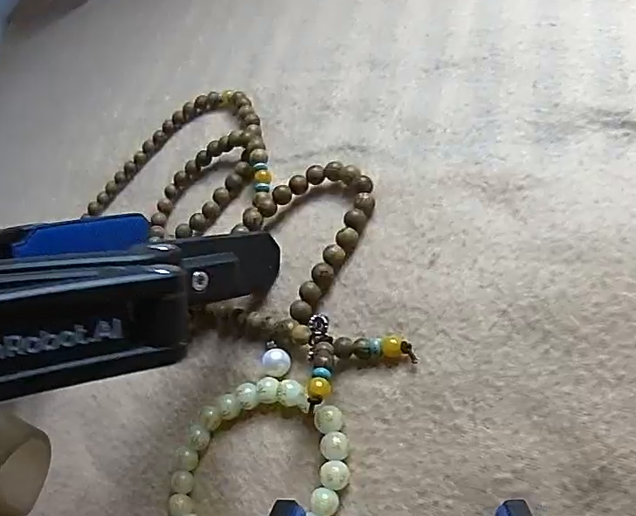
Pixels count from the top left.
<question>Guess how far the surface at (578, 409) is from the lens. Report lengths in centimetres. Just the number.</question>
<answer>11</answer>
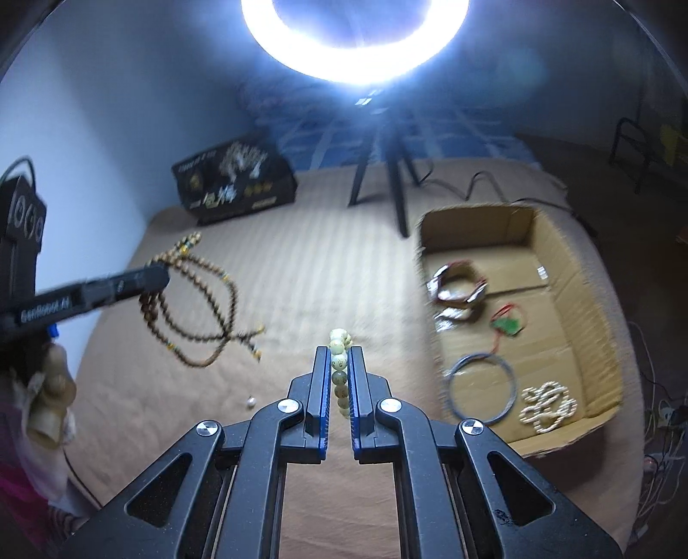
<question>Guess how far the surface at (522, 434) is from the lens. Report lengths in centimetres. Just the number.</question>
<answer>17</answer>
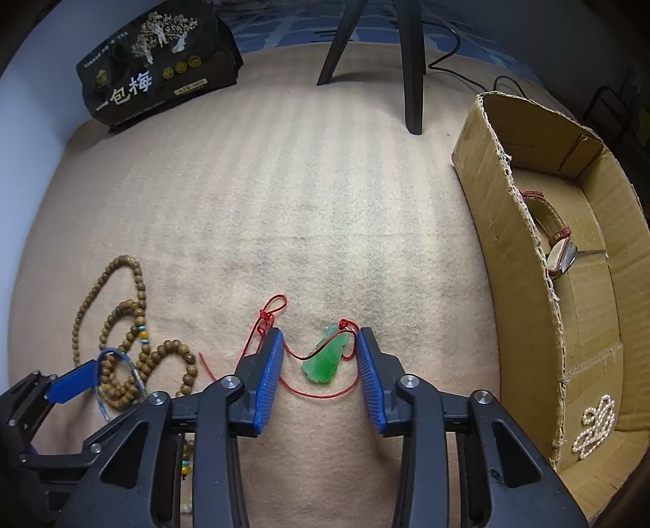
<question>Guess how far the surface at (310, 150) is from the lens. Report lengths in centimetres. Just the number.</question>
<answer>17</answer>
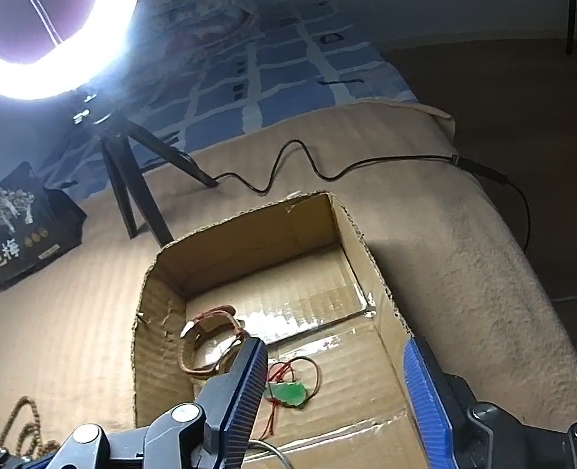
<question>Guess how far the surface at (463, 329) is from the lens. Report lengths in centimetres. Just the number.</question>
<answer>23</answer>
